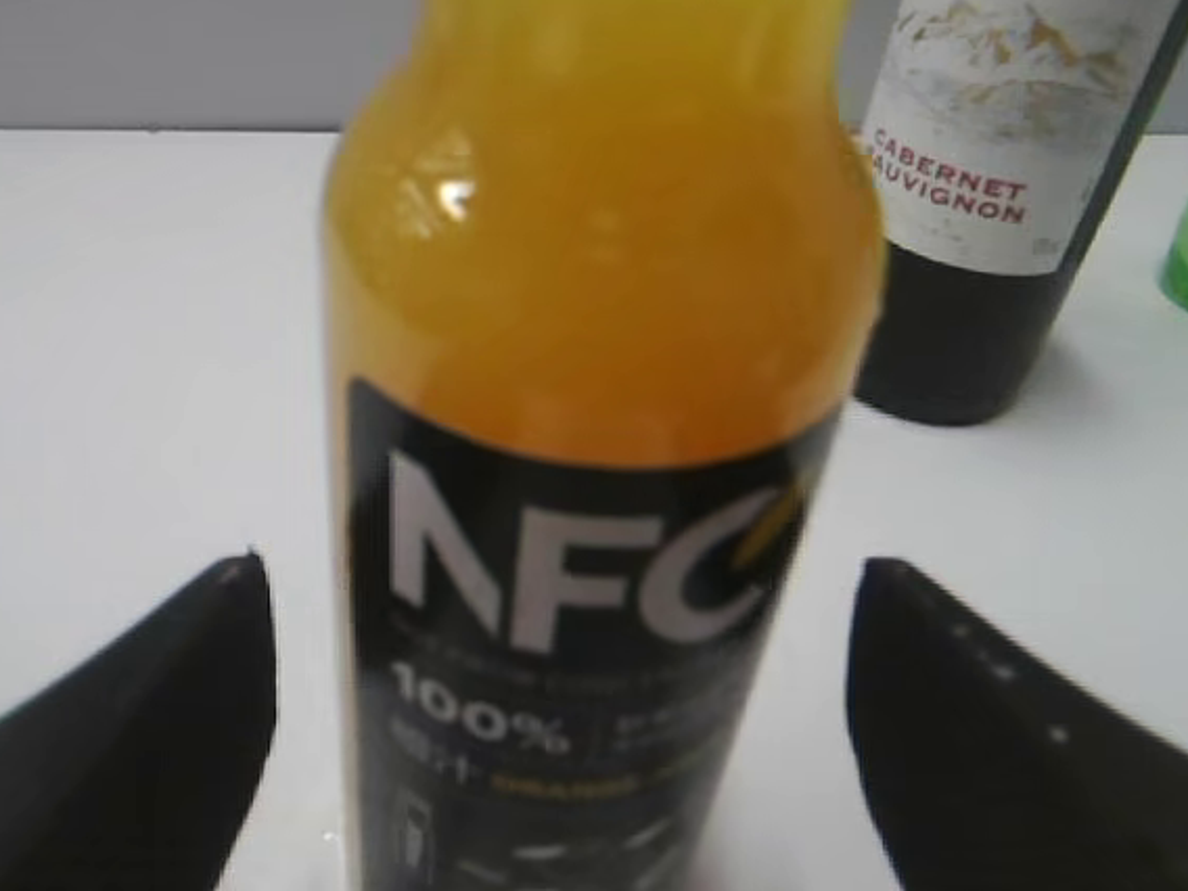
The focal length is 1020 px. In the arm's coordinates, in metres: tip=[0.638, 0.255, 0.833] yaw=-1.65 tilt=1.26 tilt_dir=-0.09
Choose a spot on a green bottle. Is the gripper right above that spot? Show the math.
Green bottle: at (1176, 285)
Spot straight below the gripper: (562, 637)
Offset right in the image ~ 0.201 m
Offset up in the image ~ 0.202 m
Image right, in the arm's axes = (cos(yaw), sin(yaw)) = (cos(-1.65), sin(-1.65)) = (-0.079, -0.997)
Image up, in the arm's axes = (-sin(yaw), cos(yaw)) = (0.997, -0.079)
Move = offset right * image right + offset up * image up = 0.201 * (-0.079, -0.997) + 0.202 * (0.997, -0.079) = (0.186, -0.216) m
New position = tip + move = (0.638, 0.255) + (0.186, -0.216) = (0.824, 0.039) m
Length of the move = sqrt(0.186**2 + (-0.216)**2) = 0.285 m
Lined up (within 0.02 m)? 0.285 >= 0.02, so no
